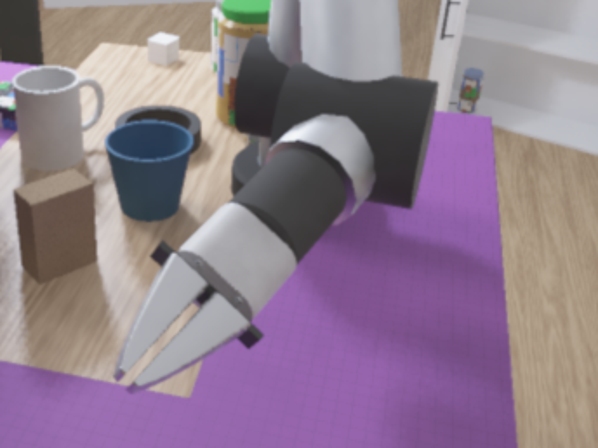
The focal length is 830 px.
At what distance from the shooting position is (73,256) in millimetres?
721

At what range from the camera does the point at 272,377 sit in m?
0.64

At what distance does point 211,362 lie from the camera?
2.130ft

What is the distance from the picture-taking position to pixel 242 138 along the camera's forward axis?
3.157ft

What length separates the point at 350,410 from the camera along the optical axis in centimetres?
62.2

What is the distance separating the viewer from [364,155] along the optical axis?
0.61m
